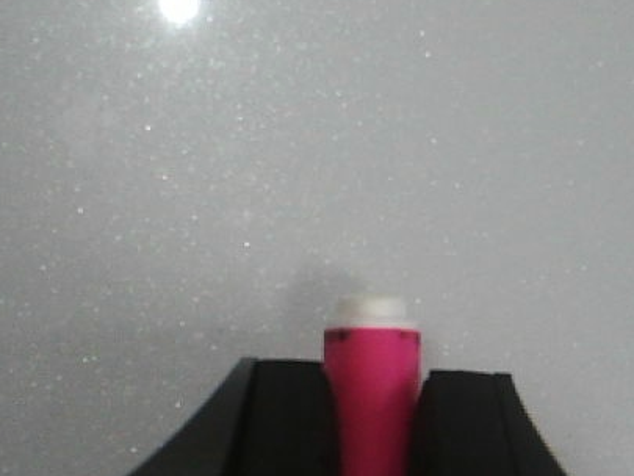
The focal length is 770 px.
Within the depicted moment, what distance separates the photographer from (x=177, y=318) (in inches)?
4.88

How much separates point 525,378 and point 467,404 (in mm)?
32

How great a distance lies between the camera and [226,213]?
127 millimetres

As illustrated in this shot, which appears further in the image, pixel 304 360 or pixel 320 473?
pixel 304 360

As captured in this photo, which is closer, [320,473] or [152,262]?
[320,473]

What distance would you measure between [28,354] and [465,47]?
0.09 meters

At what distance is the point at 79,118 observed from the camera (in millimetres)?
129

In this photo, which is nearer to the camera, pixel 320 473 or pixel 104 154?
pixel 320 473

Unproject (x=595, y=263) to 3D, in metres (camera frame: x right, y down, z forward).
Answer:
(0.050, 0.005, 0.134)

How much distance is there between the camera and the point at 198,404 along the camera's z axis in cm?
12.2

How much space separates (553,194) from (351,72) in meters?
0.04

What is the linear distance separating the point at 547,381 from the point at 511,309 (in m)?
0.01

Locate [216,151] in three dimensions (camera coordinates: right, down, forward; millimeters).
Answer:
(-16, -14, 128)

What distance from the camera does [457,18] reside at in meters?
0.13

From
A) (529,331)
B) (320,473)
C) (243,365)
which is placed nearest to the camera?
(320,473)

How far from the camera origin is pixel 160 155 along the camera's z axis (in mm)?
128

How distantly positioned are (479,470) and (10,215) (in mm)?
83

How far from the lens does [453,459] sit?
9.1cm

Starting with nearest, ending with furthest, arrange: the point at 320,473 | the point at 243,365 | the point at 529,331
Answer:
the point at 320,473, the point at 243,365, the point at 529,331

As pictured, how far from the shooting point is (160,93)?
129mm

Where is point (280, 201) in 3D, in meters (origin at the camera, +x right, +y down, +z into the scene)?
(-0.006, -0.006, 0.127)

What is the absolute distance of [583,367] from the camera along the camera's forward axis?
0.13m
